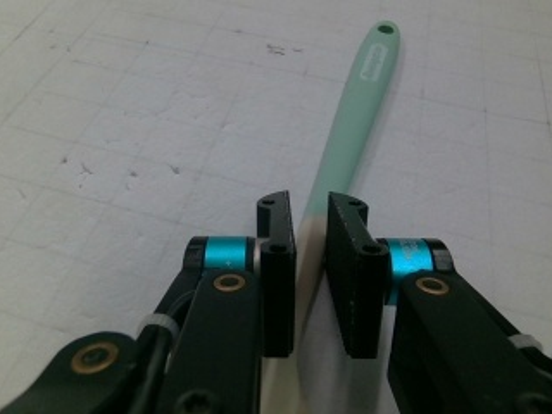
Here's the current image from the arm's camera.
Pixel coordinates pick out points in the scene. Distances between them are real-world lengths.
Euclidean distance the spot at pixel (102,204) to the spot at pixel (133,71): 6.4 centimeters
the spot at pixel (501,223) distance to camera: 12.1 centimeters
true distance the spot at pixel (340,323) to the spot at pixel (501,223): 7.2 centimeters
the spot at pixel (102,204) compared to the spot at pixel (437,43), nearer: the spot at pixel (102,204)
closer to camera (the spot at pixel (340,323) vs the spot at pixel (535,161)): the spot at pixel (340,323)
